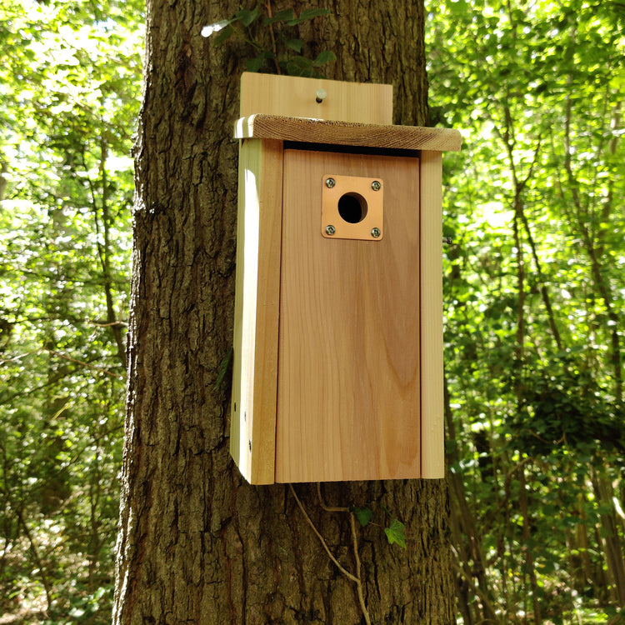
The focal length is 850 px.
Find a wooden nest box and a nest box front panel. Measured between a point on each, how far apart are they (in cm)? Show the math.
Wooden nest box: at (337, 287), depth ≈ 83.4 cm
Nest box front panel: at (347, 319), depth ≈ 83.7 cm
Difference in the image plane ≈ 3.4 cm
Depth difference = 83.7 − 83.4 = 0.3 cm
Total distance = √(difference in the image plane² + depth difference²) = √(3.4² + 0.3²) = 3.4 cm
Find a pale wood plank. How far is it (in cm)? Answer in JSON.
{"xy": [257, 309], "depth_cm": 82.0}
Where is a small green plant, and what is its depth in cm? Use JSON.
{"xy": [272, 39], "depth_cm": 102.8}
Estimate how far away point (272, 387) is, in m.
0.82
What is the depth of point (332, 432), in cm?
82.6
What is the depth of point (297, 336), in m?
0.83
